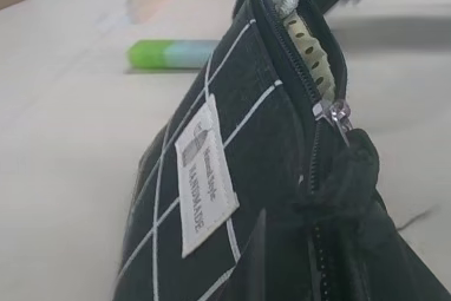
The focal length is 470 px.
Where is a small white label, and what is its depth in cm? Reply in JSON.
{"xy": [207, 174], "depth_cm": 14.5}
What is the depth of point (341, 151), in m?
0.090
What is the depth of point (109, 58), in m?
0.417
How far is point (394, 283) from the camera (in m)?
0.066
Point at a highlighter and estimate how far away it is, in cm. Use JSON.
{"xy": [175, 52], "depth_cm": 35.7}
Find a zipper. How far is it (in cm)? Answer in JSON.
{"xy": [335, 255], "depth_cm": 6.9}
